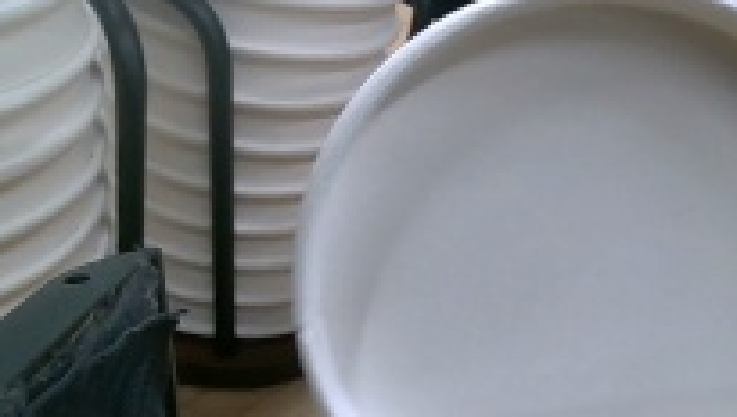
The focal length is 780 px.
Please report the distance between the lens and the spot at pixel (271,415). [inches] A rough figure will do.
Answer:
10in
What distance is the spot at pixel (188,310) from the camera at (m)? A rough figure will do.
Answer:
0.25m
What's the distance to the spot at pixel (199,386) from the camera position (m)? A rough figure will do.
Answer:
0.26m
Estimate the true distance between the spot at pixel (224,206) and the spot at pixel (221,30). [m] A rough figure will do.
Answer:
0.05m
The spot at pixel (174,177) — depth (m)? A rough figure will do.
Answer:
0.22m
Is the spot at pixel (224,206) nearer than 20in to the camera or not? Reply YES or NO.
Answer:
YES
